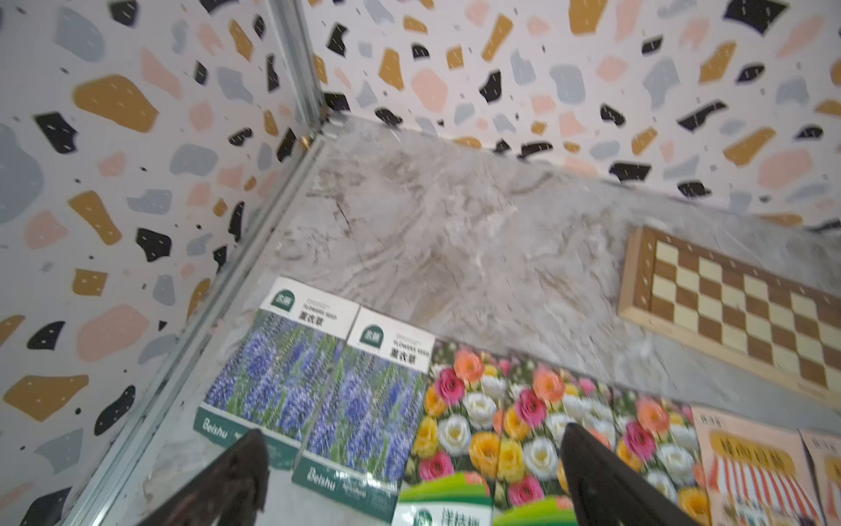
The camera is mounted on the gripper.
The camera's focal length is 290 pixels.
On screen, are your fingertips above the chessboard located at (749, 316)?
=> No
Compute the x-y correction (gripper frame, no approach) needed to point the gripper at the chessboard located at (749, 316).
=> Right by 37.8 cm, then down by 10.2 cm
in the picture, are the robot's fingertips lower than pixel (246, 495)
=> No
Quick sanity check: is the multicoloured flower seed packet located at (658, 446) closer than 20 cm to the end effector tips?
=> No
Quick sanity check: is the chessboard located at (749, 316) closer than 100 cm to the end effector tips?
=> Yes
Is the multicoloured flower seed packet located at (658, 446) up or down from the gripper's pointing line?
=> Down
